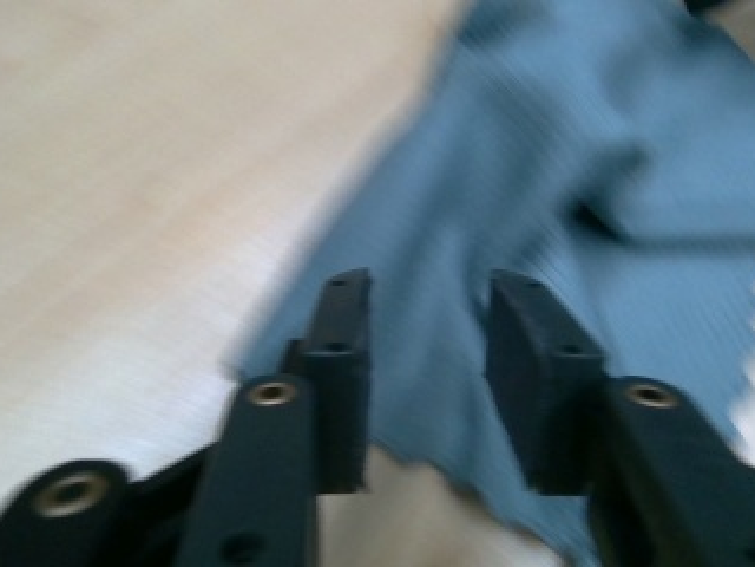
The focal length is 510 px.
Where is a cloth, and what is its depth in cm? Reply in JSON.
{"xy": [602, 112], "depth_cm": 16.5}
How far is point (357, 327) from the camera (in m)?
0.082
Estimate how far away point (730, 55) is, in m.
0.195
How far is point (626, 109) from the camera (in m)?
0.176
